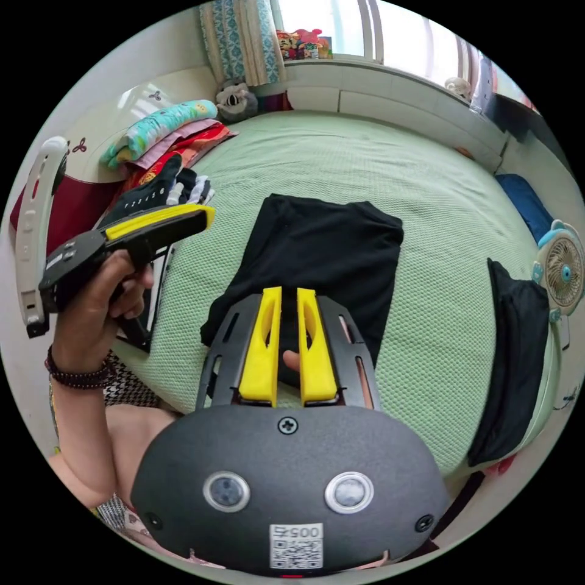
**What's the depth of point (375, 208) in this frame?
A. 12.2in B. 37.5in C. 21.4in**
A

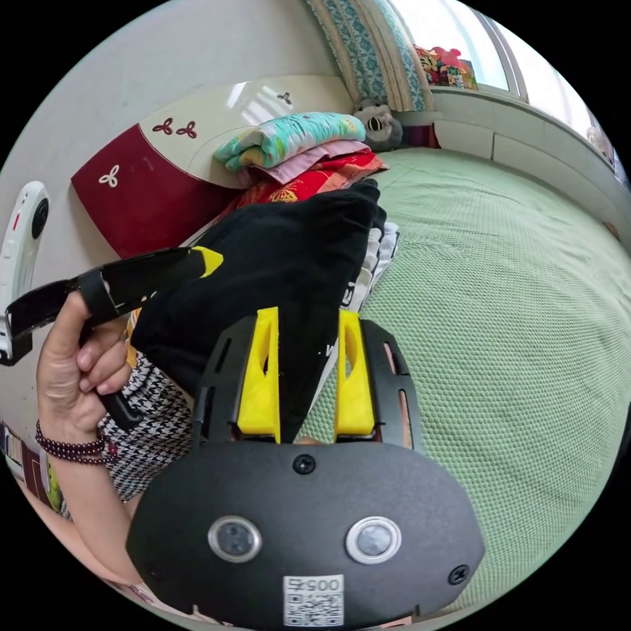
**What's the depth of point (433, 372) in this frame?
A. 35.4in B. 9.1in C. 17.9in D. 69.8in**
B

